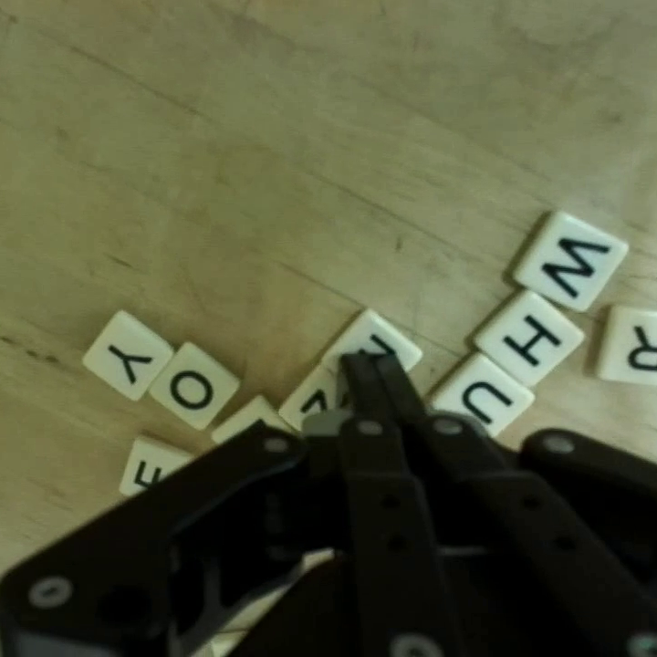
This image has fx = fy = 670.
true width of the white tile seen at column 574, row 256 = 0.8 inches
